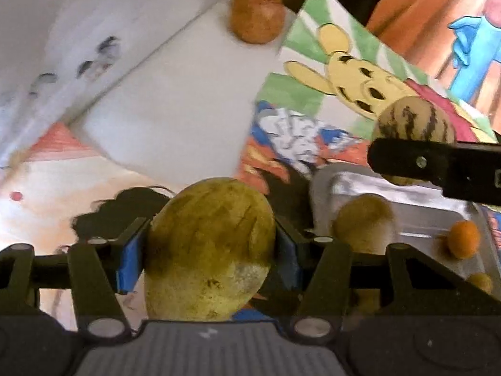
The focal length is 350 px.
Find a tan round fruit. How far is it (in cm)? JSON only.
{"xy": [210, 242], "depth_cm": 11.3}
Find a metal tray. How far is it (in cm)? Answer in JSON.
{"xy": [426, 216], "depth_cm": 26.0}
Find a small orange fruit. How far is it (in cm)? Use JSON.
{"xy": [463, 240], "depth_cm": 22.3}
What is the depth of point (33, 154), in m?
0.196
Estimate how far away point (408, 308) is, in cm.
5.9
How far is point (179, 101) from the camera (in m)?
0.290
